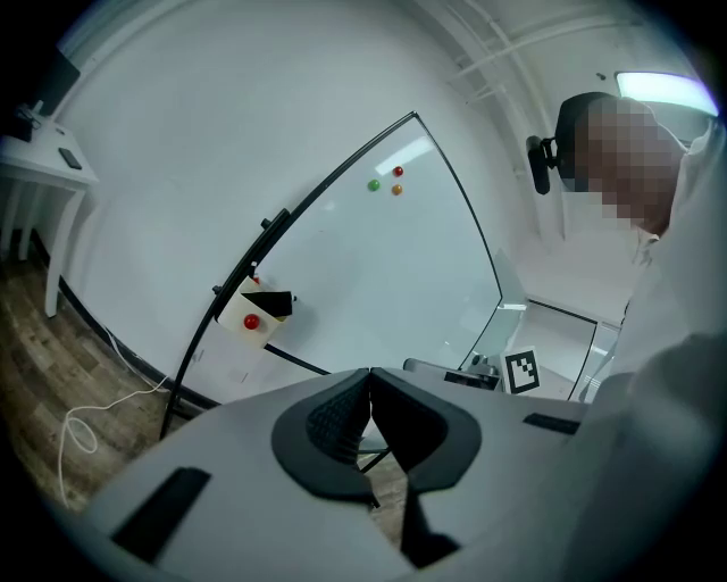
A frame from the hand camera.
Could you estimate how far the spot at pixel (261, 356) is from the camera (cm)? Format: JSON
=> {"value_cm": 77.0}
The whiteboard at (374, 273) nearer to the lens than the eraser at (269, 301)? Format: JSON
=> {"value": false}
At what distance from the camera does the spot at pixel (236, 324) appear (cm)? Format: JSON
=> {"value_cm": 29.2}
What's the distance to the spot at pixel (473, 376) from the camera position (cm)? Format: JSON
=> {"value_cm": 18.6}
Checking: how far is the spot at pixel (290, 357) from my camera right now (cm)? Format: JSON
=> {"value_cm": 46.6}
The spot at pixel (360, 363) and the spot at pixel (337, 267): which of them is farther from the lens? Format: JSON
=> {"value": "spot at pixel (360, 363)"}
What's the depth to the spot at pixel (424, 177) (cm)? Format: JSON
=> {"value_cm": 50.8}
